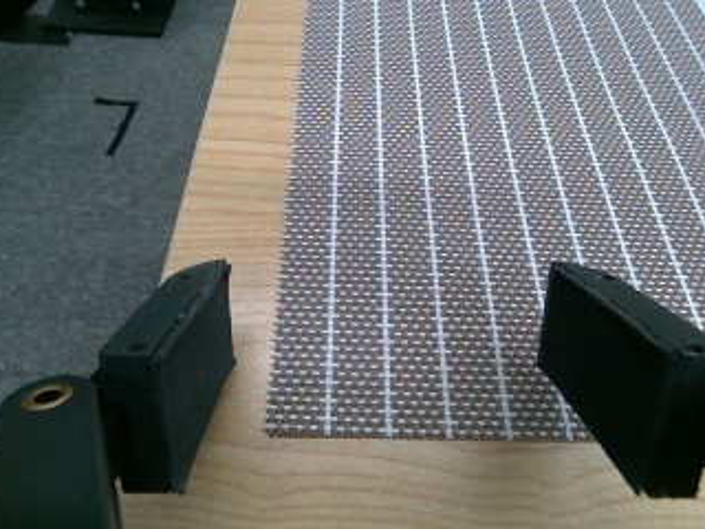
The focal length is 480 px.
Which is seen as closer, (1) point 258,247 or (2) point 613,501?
(2) point 613,501

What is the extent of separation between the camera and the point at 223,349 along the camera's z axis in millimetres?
90

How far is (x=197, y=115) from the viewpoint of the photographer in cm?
105.2

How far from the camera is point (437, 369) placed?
0.108 m

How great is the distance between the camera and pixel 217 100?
149 mm

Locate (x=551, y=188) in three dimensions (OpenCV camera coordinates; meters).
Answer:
(0.057, -0.022, 0.137)

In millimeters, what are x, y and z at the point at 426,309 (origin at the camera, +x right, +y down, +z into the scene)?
(18, 11, 116)

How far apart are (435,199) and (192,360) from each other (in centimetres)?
8.2

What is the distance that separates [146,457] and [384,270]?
70 mm

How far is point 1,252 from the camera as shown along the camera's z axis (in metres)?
0.855

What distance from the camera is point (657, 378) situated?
0.065 meters

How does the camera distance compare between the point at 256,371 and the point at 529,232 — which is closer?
the point at 256,371

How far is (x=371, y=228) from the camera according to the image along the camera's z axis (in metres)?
0.127

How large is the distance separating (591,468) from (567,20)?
15.8cm

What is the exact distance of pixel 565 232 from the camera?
5.08 inches

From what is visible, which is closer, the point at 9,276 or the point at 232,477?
the point at 232,477

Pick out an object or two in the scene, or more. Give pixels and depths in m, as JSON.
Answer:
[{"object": "placemat", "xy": [496, 221], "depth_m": 0.130}]

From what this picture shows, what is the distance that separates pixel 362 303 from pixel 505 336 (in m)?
0.035
